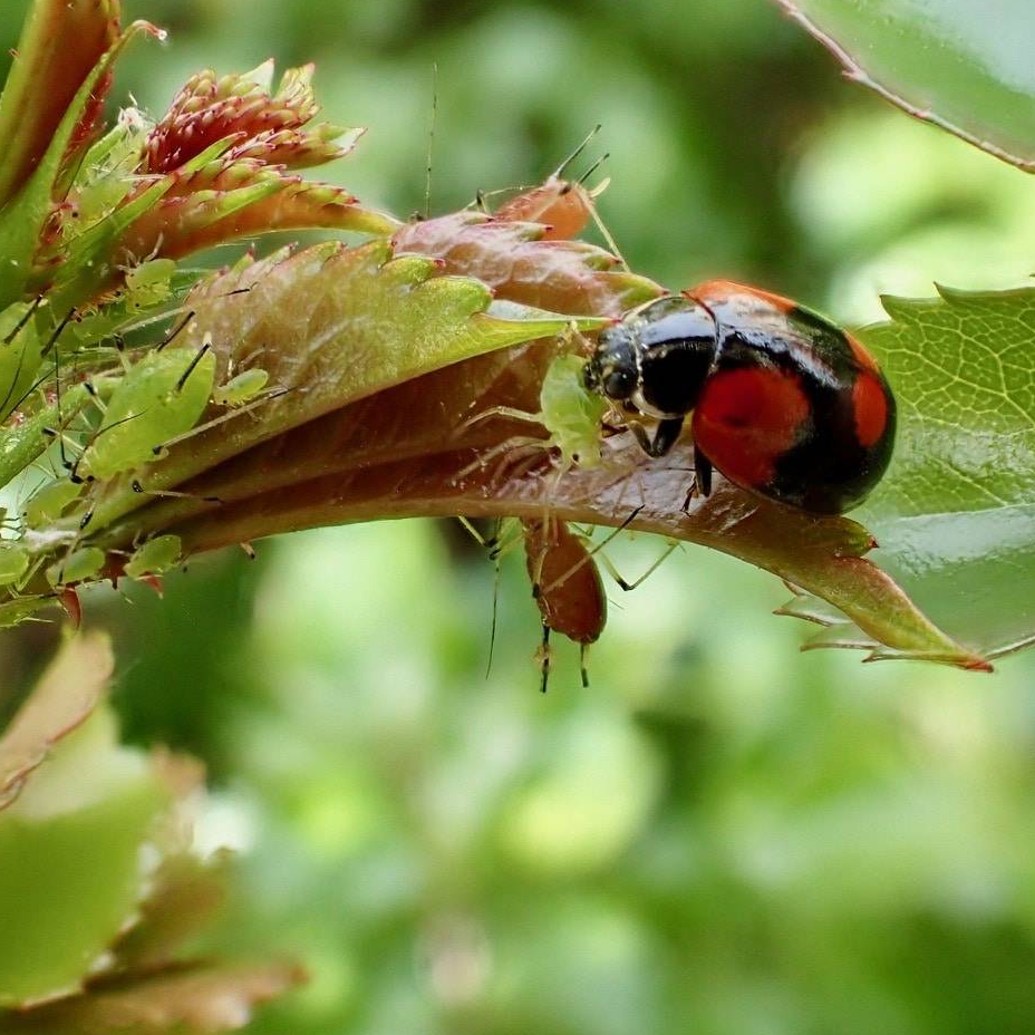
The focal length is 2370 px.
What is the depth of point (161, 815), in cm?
6.7
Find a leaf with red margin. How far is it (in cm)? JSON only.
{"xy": [601, 501], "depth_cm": 4.8}
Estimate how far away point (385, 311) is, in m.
0.046
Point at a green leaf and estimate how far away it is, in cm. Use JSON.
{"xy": [329, 341], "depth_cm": 4.6}
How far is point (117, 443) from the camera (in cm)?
4.7
